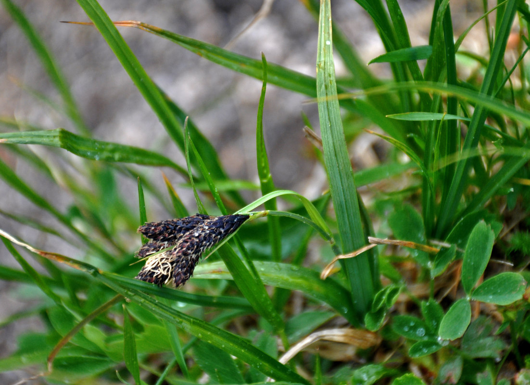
(1) Quick check: width of the green grass blade at <267, 174>?
Solution: 0.3 centimeters
(2) Along its longest axis, how long is the carex aterrima specimen at <181, 245>?
Solution: 2.3 centimeters
(3) Planning a pinch grasp on the carex aterrima specimen at <181, 245>: how wide is it?
Solution: 1.1 centimeters
(4) What size is the small oval leaf at <476, 255> along its longest edge?
Solution: 1.5 centimeters
(5) What's the camera depth reading for the green grass blade at <267, 174>?
Solution: 12.0 centimeters
